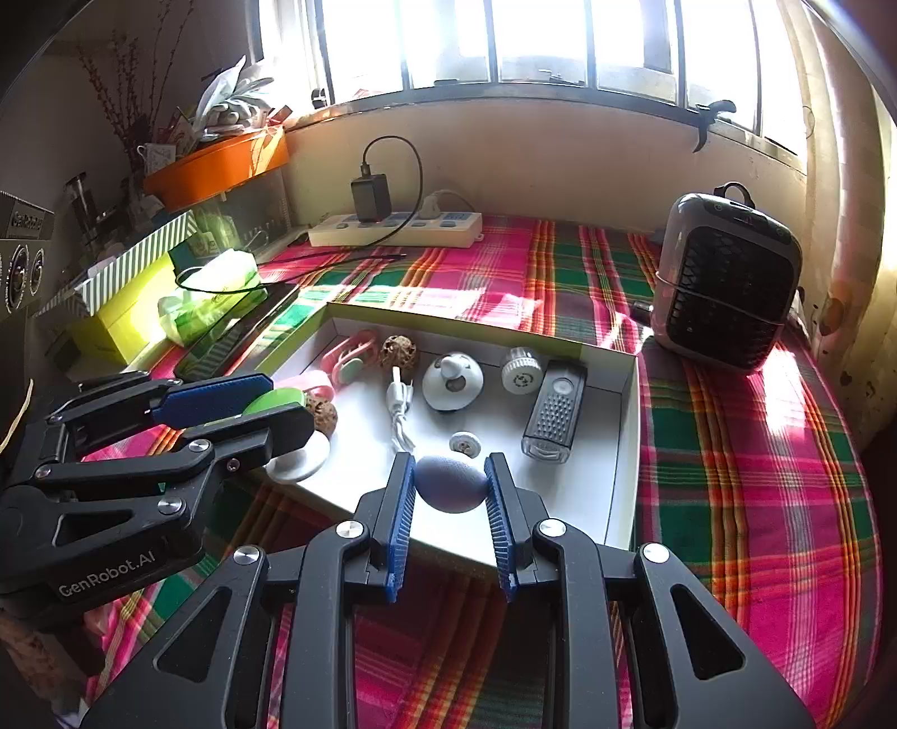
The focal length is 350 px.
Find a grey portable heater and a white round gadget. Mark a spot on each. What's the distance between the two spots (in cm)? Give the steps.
Grey portable heater: at (730, 264), depth: about 16.7 cm
White round gadget: at (521, 373), depth: about 20.8 cm
Gap in the image plane: about 16.5 cm
Depth gap = 20.8 - 16.7 = 4.1 cm
Total distance = sqrt(gap in the image plane^2 + depth gap^2) = sqrt(16.5^2 + 4.1^2) = 17.0 cm
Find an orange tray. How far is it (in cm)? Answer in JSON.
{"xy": [207, 173], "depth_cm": 34.2}
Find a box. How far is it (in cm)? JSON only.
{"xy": [590, 492], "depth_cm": 16.8}
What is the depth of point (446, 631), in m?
0.13
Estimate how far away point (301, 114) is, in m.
0.44
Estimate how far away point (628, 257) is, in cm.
37.6
